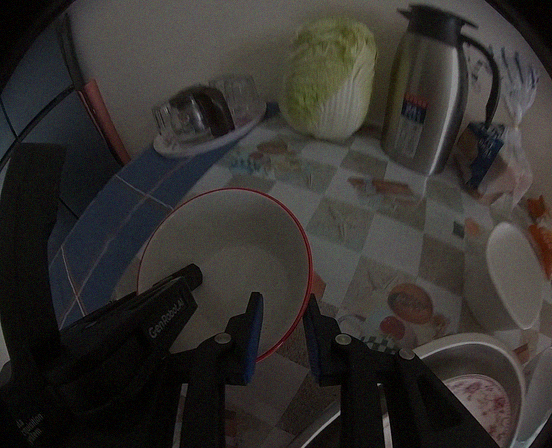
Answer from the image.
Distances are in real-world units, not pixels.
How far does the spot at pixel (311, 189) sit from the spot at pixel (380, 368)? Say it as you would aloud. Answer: Twenty-three centimetres.
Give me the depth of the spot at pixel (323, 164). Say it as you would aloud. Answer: Twenty-nine centimetres.
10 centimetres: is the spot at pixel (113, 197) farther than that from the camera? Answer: Yes.
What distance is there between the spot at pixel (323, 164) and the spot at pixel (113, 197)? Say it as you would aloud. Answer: Forty centimetres.
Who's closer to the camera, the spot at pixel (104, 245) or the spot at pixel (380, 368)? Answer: The spot at pixel (380, 368).
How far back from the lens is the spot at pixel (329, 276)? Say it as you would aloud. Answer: Twenty centimetres.
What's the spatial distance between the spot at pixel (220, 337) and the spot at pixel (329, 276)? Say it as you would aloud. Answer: Fourteen centimetres.
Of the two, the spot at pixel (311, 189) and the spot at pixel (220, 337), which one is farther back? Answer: The spot at pixel (311, 189).
